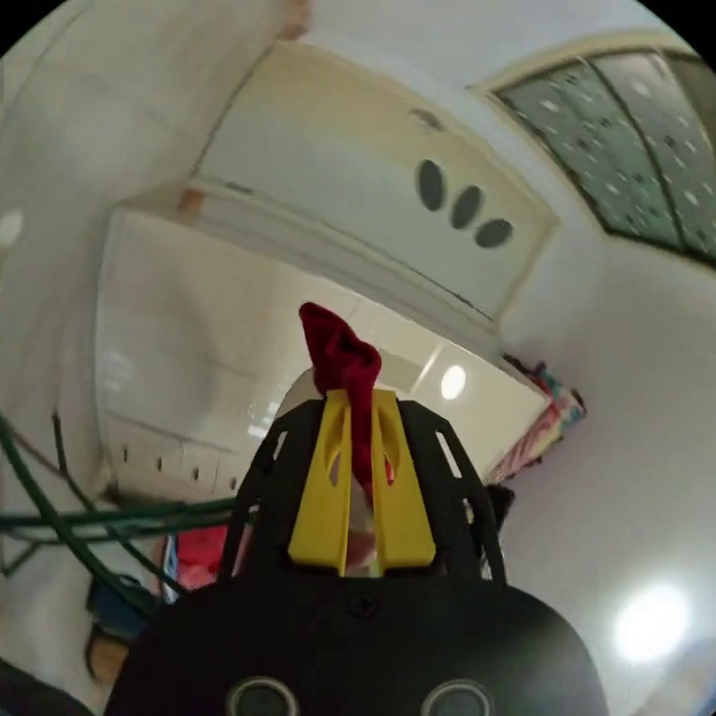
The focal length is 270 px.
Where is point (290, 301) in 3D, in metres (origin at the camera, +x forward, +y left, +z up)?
(1.337, 0.333, 0.286)

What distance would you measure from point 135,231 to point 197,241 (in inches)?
15.13

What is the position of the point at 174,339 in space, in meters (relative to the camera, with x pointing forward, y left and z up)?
(1.334, 1.020, 0.131)

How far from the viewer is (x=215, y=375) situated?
4.768ft

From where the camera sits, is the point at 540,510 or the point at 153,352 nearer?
the point at 153,352

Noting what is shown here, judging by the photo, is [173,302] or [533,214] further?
[533,214]

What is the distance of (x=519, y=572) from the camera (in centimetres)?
198.4

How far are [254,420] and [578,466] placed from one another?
2816 mm

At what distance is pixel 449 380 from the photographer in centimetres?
163.2

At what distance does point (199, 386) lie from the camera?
1.47m

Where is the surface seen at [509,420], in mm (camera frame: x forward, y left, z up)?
(1817, -1125, -433)

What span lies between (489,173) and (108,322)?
2789mm

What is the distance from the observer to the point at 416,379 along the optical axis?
1602 mm

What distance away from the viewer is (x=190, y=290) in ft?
4.07

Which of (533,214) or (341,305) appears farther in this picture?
(533,214)

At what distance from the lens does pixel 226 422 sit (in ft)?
5.18

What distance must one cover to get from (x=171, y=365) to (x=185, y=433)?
0.50m

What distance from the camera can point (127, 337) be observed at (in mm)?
1277

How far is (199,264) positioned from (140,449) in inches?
57.20

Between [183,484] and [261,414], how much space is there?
1.02 meters

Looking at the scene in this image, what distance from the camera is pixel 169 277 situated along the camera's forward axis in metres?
1.19
